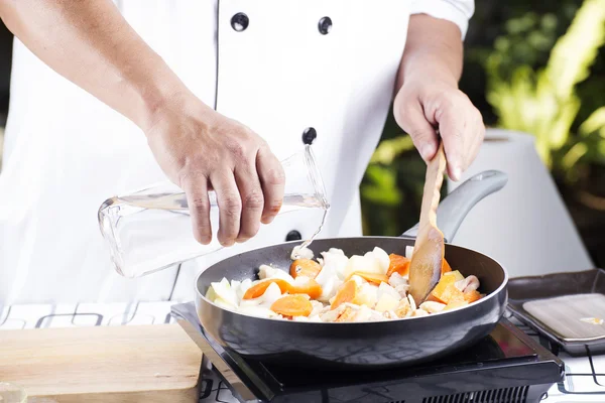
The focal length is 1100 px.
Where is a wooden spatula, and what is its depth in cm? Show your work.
Location: (428, 236)
Edges: (417, 304), (442, 143)
Size in pixels = √((442 - 417)² + (304 - 143)²) = 163 px
True size ≈ 15.7 cm
Depth = focal length × true size / size in pixels = 1100 × 15.7 / 163 = 106.0 cm
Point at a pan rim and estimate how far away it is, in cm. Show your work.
Location: (357, 323)
Edges: (197, 290), (505, 284)
Size in pixels = √((505 - 197)² + (290 - 284)²) = 308 px
True size ≈ 27.7 cm
Depth = focal length × true size / size in pixels = 1100 × 27.7 / 308 = 98.9 cm
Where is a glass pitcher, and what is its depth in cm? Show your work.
Location: (168, 220)
Edges: (108, 242), (320, 179)
Size in pixels = √((320 - 108)² + (242 - 179)²) = 221 px
True size ≈ 20.2 cm
Depth = focal length × true size / size in pixels = 1100 × 20.2 / 221 = 100.5 cm
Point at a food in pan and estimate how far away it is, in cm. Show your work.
Location: (341, 289)
Edges: (208, 291), (478, 287)
Size in pixels = √((478 - 208)² + (291 - 287)²) = 270 px
True size ≈ 25.7 cm
Depth = focal length × true size / size in pixels = 1100 × 25.7 / 270 = 104.7 cm
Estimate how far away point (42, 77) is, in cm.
139.1
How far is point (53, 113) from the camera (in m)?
1.386
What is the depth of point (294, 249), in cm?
113.9
